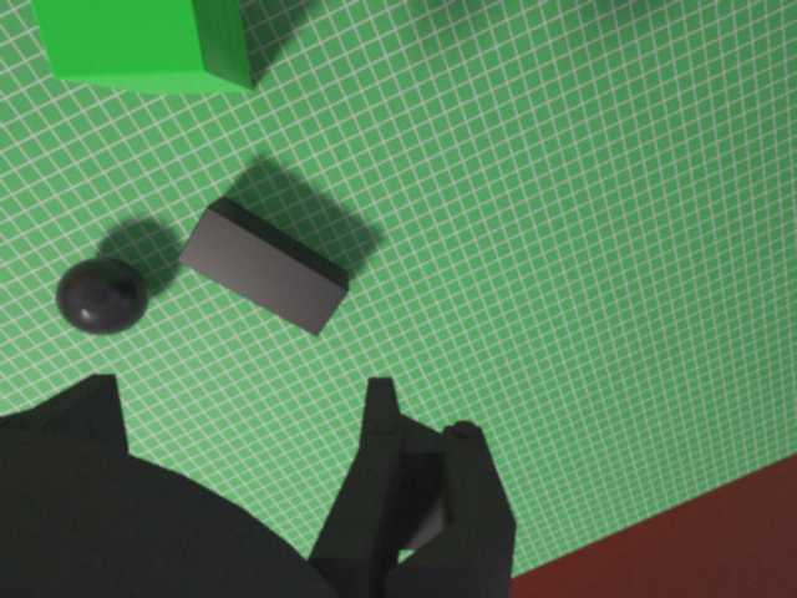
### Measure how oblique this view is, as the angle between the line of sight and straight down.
~23 deg

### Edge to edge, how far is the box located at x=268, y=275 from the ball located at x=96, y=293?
~2.9 cm

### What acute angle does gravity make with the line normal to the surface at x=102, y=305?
~23 deg

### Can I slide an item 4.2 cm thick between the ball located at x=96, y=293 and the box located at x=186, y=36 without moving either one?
yes

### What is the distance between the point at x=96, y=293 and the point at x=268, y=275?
~8.3 cm

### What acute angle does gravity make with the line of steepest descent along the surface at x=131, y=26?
~90 deg

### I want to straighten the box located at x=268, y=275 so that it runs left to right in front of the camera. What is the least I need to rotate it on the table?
~35 deg

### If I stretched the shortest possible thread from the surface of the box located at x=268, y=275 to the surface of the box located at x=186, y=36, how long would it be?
~5.2 cm

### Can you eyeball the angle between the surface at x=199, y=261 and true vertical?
~90 deg

